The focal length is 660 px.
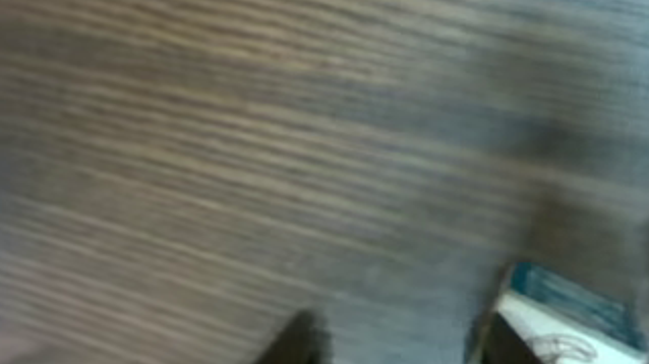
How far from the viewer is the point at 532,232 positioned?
0.510ft

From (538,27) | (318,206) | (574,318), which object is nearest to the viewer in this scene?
(574,318)

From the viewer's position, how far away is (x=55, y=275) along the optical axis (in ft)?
0.67

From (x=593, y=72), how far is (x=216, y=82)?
0.10 metres

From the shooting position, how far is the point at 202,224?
185mm

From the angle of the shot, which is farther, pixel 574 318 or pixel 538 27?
pixel 538 27

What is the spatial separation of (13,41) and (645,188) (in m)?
0.18

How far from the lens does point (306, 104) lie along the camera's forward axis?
171 millimetres

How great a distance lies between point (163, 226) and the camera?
0.19 metres

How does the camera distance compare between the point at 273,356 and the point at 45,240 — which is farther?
the point at 45,240

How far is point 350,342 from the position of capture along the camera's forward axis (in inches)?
6.87

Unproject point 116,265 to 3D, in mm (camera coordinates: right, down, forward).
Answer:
(-57, 23, 196)

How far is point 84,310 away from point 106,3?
87 mm

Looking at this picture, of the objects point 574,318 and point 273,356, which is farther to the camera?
point 574,318

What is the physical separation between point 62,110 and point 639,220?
6.22 inches

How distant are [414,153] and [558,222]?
0.04 m

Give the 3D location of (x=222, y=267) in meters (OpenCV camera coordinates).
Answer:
(-0.026, 0.022, 0.185)

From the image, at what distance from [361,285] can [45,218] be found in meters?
0.10

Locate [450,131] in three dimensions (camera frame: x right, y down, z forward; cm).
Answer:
(3.1, -1.2, 15.9)

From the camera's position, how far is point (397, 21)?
0.16m

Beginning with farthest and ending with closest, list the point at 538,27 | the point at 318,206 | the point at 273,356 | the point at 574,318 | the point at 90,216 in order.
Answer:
the point at 90,216 → the point at 318,206 → the point at 538,27 → the point at 574,318 → the point at 273,356

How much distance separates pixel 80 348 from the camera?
20.3 centimetres

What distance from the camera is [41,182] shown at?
0.660 ft
